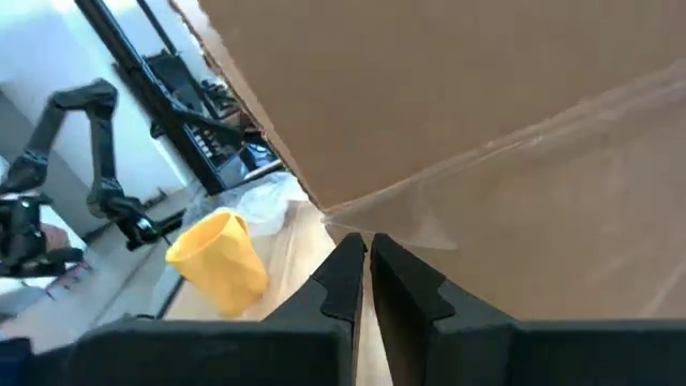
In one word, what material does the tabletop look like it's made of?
Wood
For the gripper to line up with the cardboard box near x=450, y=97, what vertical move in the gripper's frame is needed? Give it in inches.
up by 1.8
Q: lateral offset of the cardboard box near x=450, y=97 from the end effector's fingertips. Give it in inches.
right by 1.1
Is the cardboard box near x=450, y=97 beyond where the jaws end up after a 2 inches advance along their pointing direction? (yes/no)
No.
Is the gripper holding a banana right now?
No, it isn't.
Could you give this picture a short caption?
Robot gripper near cardboard and a yellow cup
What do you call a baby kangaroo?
A joey
